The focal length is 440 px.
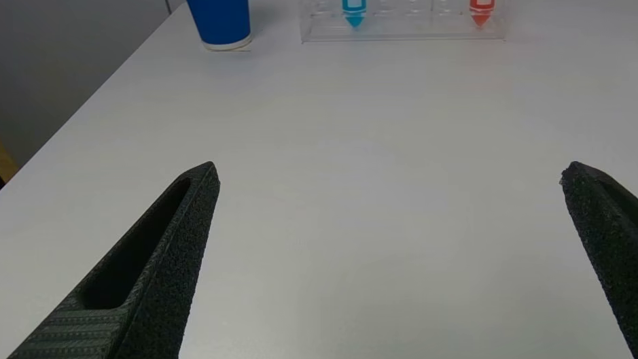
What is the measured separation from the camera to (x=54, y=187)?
0.35 m

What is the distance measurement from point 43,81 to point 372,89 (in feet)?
2.23

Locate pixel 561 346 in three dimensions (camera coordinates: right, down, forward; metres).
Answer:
(0.123, 0.085, 0.210)

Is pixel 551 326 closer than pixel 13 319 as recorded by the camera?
Yes

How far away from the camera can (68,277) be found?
27.8 cm

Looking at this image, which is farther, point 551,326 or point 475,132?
point 475,132

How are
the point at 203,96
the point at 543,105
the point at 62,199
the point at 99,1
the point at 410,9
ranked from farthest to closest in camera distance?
1. the point at 99,1
2. the point at 410,9
3. the point at 203,96
4. the point at 543,105
5. the point at 62,199

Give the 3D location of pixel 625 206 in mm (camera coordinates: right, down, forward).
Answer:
(69, 6, 93)

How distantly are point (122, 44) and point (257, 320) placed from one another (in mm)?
669

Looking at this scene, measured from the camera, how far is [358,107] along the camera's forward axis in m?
0.40

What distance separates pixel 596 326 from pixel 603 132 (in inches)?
7.65

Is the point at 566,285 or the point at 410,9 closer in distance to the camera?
the point at 566,285

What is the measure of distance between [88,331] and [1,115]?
100.7 centimetres

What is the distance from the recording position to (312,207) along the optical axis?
1.003 feet

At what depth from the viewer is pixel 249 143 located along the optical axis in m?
0.37

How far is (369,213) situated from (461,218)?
0.06 meters

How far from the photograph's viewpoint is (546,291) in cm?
23.5

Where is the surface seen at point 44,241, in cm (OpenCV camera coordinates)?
(-18.1, 4.1, 30.4)

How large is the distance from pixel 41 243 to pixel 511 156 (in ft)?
1.11

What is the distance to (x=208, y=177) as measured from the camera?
0.12 m

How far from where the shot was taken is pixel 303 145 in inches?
14.30

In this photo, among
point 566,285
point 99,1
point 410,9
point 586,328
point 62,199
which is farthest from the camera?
point 99,1

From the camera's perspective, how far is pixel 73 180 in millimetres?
353
